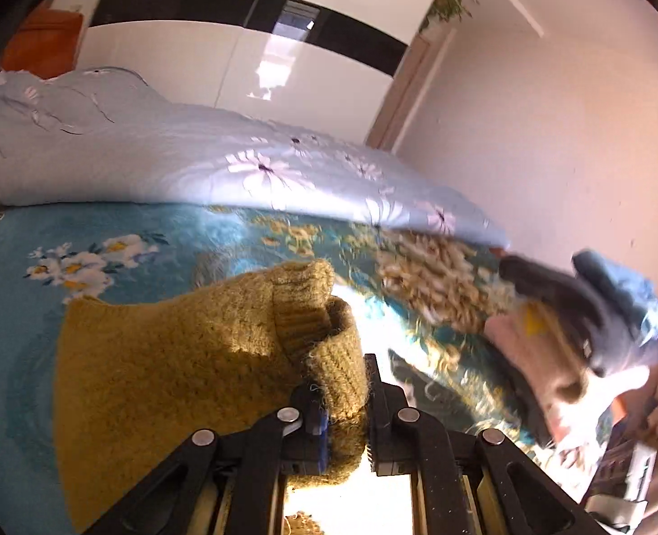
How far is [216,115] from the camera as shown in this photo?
791mm

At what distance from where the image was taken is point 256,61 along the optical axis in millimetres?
1189

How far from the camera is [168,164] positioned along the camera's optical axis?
1.209ft

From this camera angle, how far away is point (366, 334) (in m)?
0.299

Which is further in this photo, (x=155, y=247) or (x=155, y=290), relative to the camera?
(x=155, y=247)

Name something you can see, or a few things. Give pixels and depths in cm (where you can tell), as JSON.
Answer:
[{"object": "mustard yellow knit sweater", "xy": [167, 367]}, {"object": "white wardrobe", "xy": [226, 60]}, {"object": "light blue floral quilt", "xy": [204, 159], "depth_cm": 40.9}, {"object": "teal patterned blanket", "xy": [113, 236], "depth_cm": 28.2}]

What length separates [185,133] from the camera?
0.526 m

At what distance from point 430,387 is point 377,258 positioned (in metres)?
0.241

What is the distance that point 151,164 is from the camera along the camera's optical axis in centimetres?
35.5

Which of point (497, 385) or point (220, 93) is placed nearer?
point (497, 385)

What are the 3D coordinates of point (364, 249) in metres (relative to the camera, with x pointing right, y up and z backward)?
(0.059, 0.030, -0.461)

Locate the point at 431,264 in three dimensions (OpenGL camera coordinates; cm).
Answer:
(19.8, 0.8, -51.1)

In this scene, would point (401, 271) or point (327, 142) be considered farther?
point (327, 142)

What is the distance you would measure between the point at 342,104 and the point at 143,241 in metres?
1.578

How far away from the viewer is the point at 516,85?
1.528 meters

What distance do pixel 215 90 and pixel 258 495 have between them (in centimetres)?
168.6

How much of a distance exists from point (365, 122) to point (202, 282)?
168.1 cm

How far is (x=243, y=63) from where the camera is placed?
1172mm
